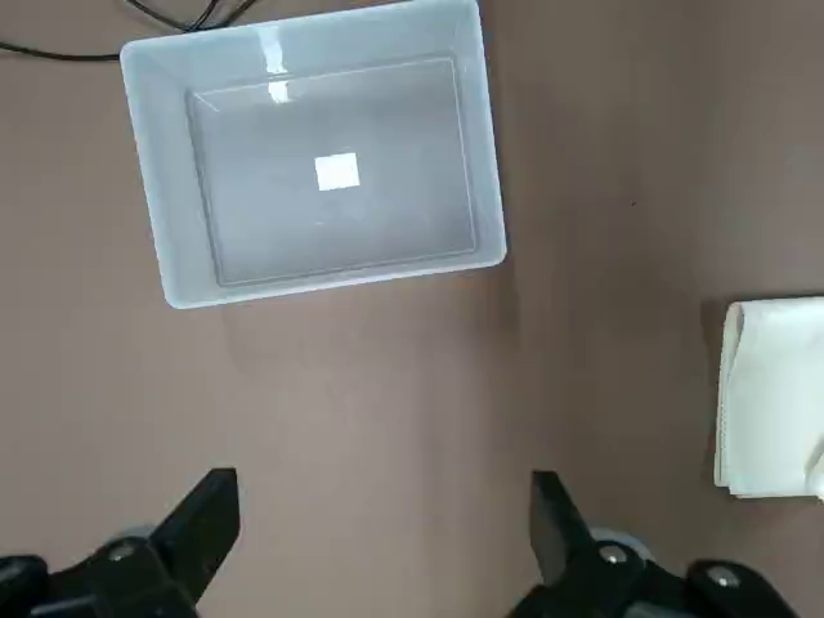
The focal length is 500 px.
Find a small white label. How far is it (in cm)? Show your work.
Position in the image: (339, 168)
Edge pixels: (316, 174), (357, 168)
Size in the image = sqrt((357 - 316)**2 + (174 - 168)**2) = 41 px
Real size ~ 4.6 cm
Depth = focal length * real size / size in the image = 500 * 4.6 / 41 = 56.1 cm
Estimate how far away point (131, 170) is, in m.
0.548
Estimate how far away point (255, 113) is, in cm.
54.6
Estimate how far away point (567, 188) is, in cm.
55.0
